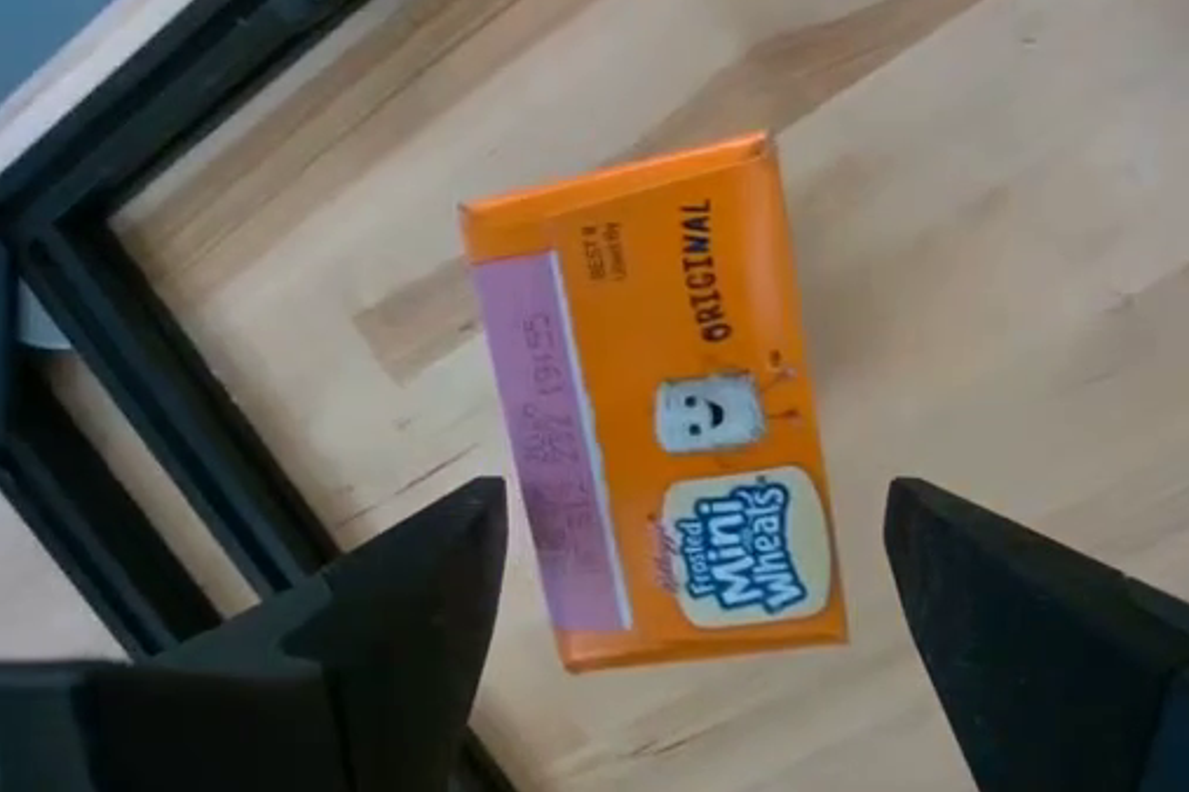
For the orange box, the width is 4 cm.
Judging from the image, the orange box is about 7 cm long.
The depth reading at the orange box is 10 cm.
